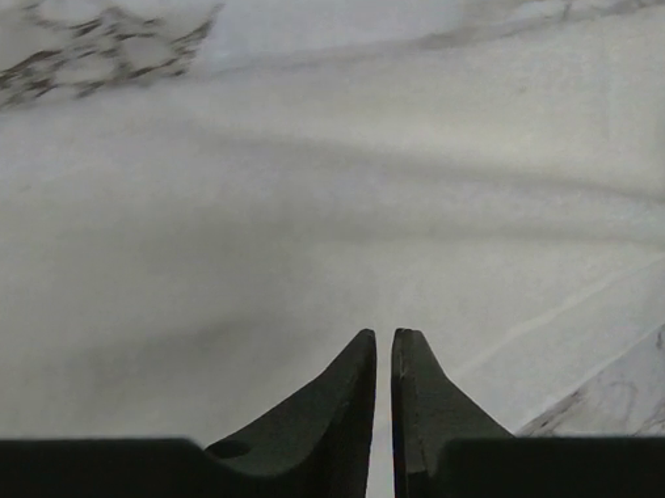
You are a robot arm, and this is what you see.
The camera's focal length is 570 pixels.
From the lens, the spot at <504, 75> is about 7.8 in away.
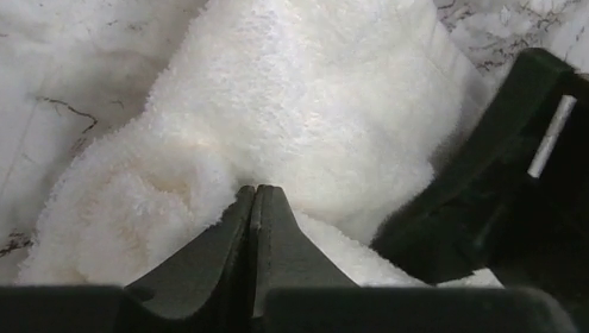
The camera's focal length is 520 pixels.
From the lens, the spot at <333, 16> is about 5.5 in away.
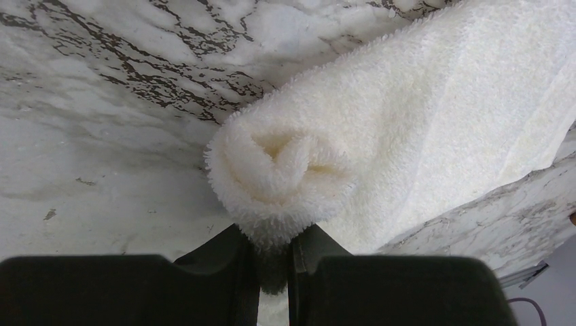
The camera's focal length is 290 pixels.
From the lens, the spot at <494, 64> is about 5.7 in away.
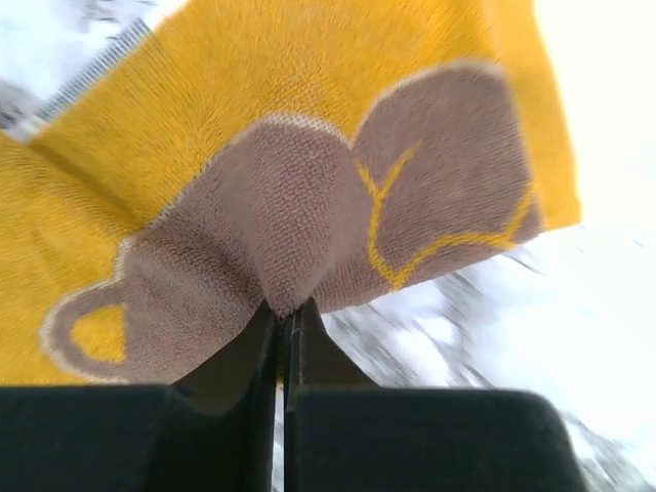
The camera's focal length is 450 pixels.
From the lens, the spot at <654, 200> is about 6.8 in away.
